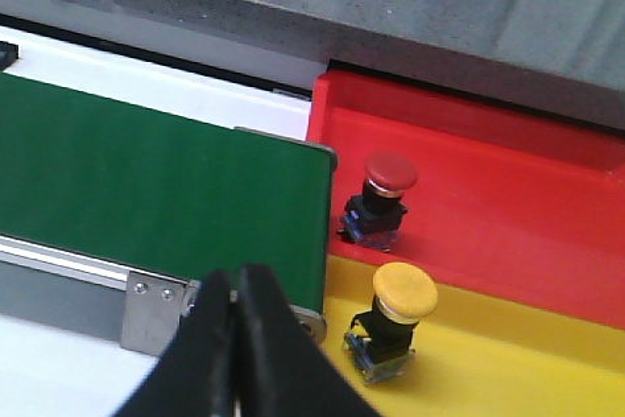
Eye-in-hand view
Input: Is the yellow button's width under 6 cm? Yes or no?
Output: Yes.
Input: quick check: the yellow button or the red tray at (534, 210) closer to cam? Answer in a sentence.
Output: The yellow button is closer.
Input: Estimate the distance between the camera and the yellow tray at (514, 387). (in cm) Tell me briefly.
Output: Depth: 42.4 cm.
